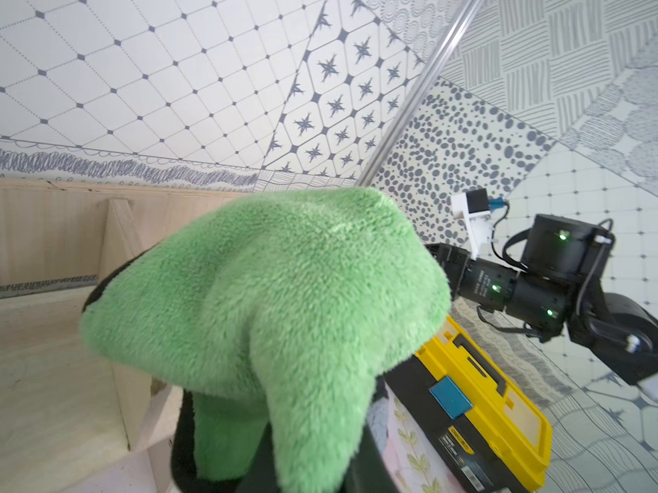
The difference in camera distance, pixel (491, 38) minus pixel (628, 132), is 5 inches.
The difference in camera distance, pixel (444, 150) minus pixel (382, 307), is 26 inches.
The difference in camera distance, pixel (433, 126) minus pixel (35, 149), is 16 inches.
Along the camera's viewing axis, pixel (42, 359) is 8 inches out.
The straight-line distance between pixel (491, 38) and pixel (628, 132) is 13 inches.
From pixel (382, 307) to pixel (42, 359) it is 11 inches.
